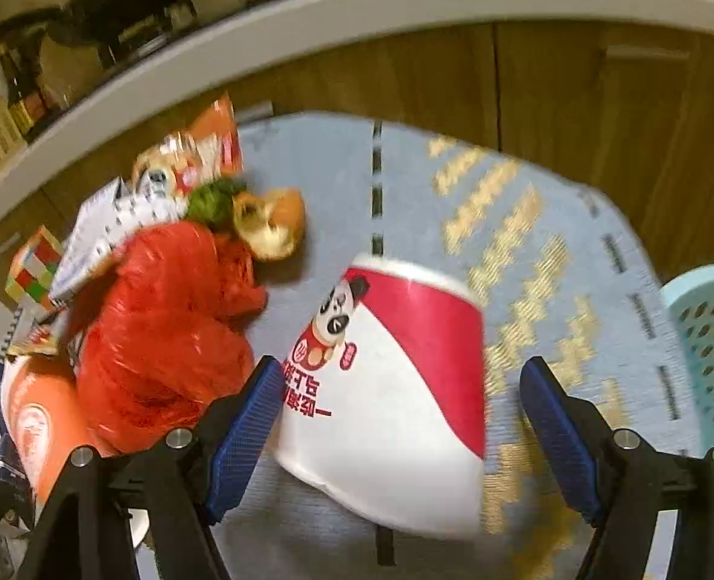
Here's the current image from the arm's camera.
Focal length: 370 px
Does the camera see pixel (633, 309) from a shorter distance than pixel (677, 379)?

no

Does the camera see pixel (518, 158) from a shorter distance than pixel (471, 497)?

no

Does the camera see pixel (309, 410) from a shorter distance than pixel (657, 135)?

yes

